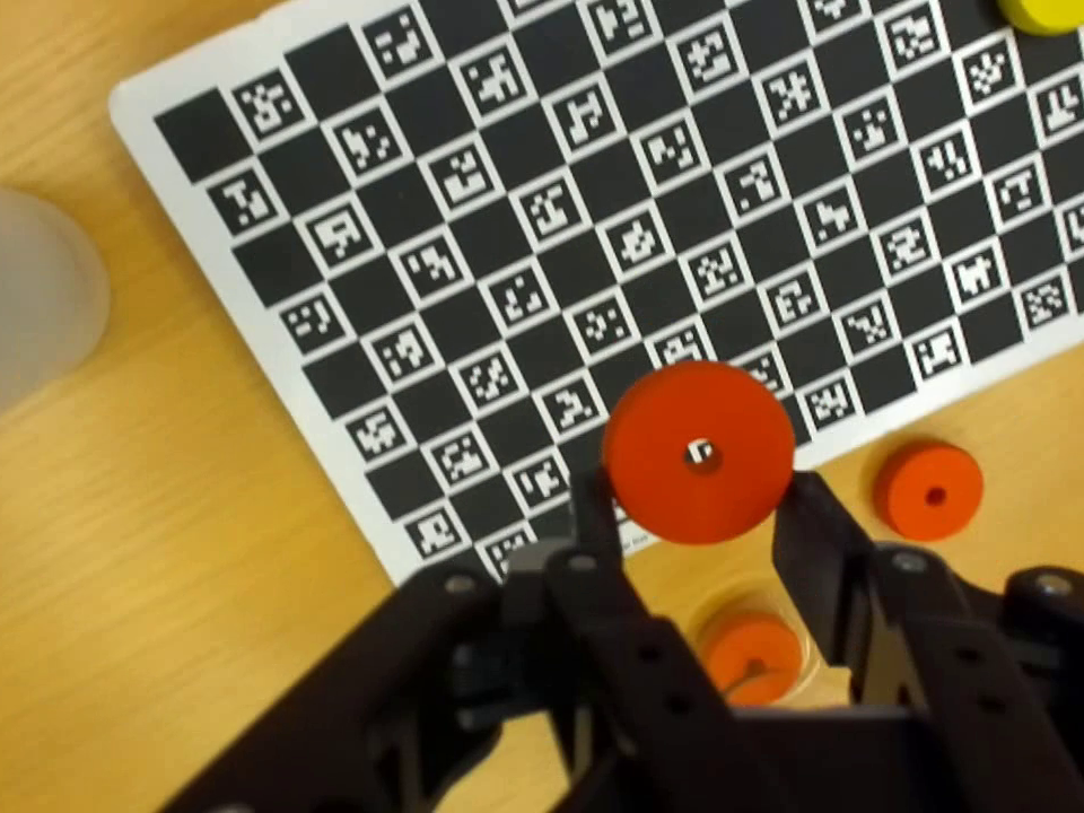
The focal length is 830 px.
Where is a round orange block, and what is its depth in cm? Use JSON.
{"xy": [698, 430], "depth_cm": 15.6}
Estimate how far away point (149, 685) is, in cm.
29.1
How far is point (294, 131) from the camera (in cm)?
23.4
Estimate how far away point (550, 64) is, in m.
0.237
